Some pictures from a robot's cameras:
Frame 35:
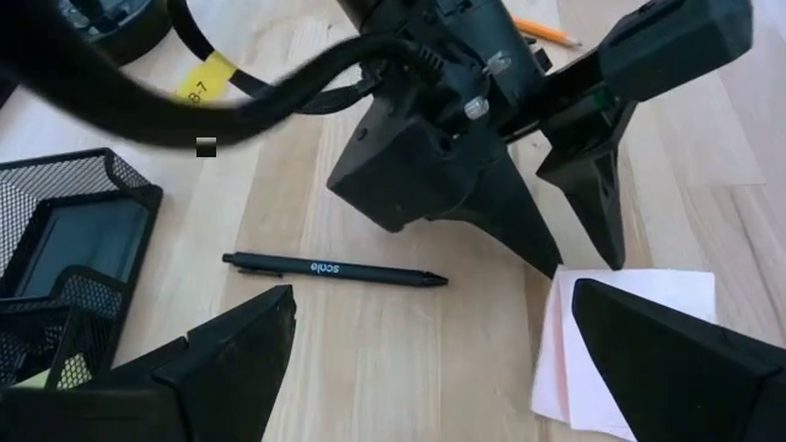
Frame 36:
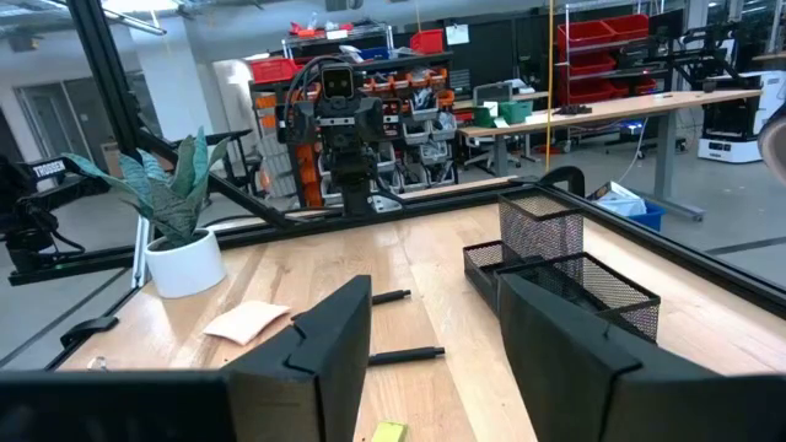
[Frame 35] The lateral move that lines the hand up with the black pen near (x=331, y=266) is 49 millimetres to the left.
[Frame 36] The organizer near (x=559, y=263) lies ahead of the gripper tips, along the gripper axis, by 275 millimetres.
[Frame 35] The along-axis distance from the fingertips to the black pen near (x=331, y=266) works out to 122 millimetres.
